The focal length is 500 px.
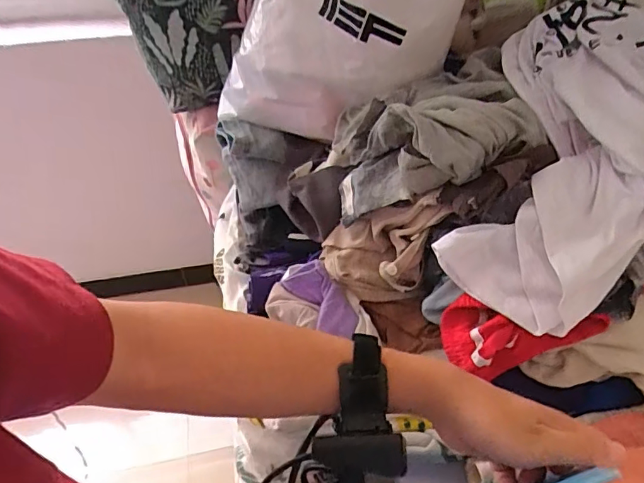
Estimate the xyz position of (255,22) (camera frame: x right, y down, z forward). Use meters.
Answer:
(-0.079, -0.262, 0.591)

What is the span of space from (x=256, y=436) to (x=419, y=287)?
25.7 centimetres

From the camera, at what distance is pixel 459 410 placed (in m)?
0.361

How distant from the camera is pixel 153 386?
0.341 m

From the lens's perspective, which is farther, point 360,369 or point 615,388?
point 615,388

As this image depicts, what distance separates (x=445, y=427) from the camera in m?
0.371

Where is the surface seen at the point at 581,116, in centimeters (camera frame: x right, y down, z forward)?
(25.6, -12.2, 46.9)

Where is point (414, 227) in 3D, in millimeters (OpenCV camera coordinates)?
(96, -15, 507)

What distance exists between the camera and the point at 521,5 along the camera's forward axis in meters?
0.562

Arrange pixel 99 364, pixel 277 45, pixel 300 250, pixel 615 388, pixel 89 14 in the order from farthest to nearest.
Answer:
pixel 89 14
pixel 300 250
pixel 277 45
pixel 615 388
pixel 99 364

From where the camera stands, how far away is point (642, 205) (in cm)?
42.5

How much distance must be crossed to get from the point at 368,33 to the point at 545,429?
1.335 ft

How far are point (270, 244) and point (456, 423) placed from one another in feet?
1.245

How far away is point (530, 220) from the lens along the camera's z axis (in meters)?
0.452

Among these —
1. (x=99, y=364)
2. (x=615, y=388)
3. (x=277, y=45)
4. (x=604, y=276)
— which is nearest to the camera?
(x=99, y=364)

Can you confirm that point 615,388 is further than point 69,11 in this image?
No

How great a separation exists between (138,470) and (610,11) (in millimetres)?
929

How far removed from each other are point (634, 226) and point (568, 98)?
149 mm

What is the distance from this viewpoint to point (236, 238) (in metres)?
0.694

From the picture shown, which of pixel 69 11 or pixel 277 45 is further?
pixel 69 11

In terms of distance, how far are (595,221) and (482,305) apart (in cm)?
12.8

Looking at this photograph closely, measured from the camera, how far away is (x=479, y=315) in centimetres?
48.6

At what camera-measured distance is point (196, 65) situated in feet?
2.522
